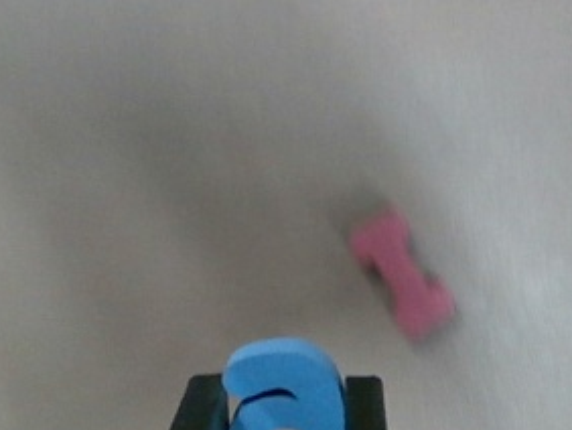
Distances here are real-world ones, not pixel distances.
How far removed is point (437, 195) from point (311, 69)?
0.049 meters

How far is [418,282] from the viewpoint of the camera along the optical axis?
0.212 metres

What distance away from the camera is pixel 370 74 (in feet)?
0.704

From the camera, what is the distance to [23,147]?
0.732 feet

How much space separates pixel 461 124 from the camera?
8.41 inches

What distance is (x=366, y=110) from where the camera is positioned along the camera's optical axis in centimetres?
21.5

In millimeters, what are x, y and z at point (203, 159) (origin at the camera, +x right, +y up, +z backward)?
(-22, 16, -220)

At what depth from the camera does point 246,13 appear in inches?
8.50

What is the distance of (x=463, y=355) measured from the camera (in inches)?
8.59

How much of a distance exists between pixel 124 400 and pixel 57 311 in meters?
0.031

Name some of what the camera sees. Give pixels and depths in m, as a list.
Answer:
- small blue letter (287, 428): 0.150 m
- red letter (402, 274): 0.212 m

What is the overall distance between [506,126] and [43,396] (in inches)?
5.83

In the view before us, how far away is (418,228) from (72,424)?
110mm

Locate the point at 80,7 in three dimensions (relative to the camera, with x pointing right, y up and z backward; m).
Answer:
(-0.058, 0.059, -0.219)

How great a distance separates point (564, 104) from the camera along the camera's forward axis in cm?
21.1
